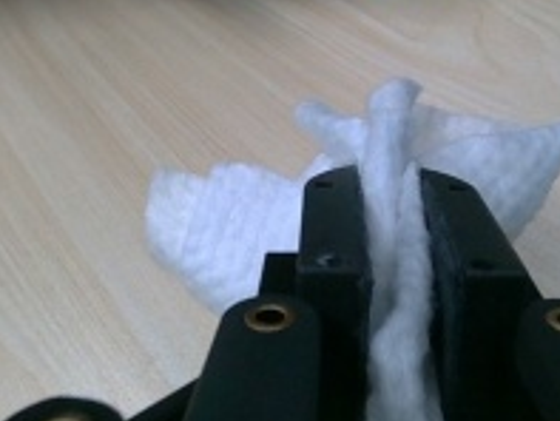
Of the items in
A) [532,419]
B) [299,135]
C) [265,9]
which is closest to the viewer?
[532,419]

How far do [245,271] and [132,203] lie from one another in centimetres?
10.4

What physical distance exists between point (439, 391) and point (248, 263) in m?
0.035

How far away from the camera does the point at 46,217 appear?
0.655 feet

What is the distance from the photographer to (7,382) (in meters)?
0.170

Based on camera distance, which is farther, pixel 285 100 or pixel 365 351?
pixel 285 100

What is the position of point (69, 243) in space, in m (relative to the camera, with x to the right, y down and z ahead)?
(-0.063, 0.010, 0.191)

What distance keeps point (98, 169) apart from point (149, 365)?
2.91 inches

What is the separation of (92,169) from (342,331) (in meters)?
0.150

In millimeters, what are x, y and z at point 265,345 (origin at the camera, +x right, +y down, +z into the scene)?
(-1, 14, 66)

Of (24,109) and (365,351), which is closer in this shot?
(365,351)

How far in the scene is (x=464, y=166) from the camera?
4.31 inches

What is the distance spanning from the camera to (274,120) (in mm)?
197

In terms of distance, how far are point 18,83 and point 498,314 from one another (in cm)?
22.3

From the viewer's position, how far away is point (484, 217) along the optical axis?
8.4cm

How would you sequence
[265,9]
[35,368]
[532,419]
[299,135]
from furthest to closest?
[265,9], [299,135], [35,368], [532,419]

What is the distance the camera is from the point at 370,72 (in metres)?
0.197

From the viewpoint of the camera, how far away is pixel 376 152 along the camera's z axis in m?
0.106

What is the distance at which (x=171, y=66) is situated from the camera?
0.226 metres

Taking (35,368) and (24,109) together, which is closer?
(35,368)

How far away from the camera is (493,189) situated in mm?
109

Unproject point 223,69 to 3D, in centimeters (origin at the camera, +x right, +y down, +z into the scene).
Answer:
(-2.0, -5.0, 21.7)

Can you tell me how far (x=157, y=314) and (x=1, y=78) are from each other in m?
0.139
